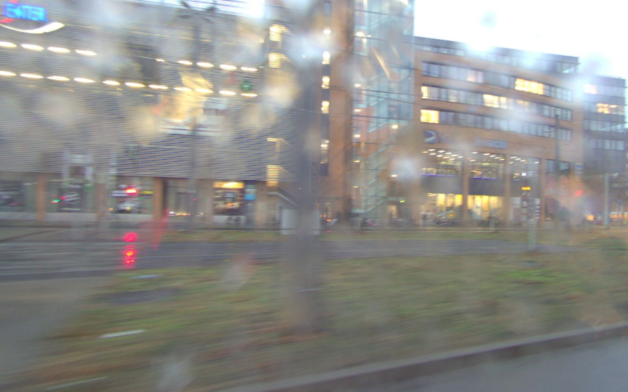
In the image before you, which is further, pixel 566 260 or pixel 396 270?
pixel 566 260

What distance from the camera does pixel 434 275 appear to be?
26.2 feet

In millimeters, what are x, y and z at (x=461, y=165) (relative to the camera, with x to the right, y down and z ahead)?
(21195, -4173, 53007)

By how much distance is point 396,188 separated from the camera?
39327 mm

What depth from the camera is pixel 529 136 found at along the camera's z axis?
57.2 m

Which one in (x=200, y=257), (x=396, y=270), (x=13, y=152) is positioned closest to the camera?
(x=396, y=270)

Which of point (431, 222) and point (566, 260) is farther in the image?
point (431, 222)

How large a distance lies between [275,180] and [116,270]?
117ft

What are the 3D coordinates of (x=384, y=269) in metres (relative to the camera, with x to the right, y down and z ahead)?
(1.66, 1.66, 8.70)

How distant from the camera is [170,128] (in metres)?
39.3

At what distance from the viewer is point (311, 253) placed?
159 inches

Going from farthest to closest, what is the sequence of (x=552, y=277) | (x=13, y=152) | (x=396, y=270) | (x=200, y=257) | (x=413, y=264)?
(x=13, y=152) > (x=200, y=257) > (x=413, y=264) > (x=396, y=270) > (x=552, y=277)

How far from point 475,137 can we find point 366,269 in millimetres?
50790

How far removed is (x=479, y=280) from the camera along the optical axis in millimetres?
7558

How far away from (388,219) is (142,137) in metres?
28.6

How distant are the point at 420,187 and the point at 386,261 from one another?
43.5m

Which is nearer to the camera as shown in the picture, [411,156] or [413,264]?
[413,264]

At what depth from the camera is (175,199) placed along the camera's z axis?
4187 cm

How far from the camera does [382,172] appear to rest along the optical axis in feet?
152

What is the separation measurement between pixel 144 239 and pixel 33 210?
30.2 metres

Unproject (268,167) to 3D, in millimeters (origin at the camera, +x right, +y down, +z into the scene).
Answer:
(-5436, -3219, 44811)

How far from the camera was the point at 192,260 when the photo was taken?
9.83 meters

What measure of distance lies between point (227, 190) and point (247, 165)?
344 cm
